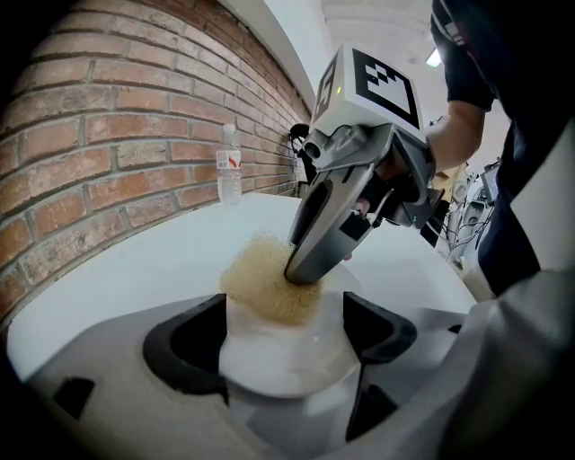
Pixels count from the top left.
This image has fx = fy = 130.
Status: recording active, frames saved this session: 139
What depth does the camera see the yellow sponge at (265, 278) at, in centimeters?
12.0 cm.
need distance the yellow sponge at (265, 278) to the bottle at (229, 165)
I need it in centimeters.
33.6 cm.
So is the surface at (295, 281) further from the camera than 20 cm, would you say?
No.
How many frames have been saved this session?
139 frames
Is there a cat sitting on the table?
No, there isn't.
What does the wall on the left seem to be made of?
It seems to be made of reddish bricks with mortar between them.
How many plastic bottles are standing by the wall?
There is one bottle by the wall.
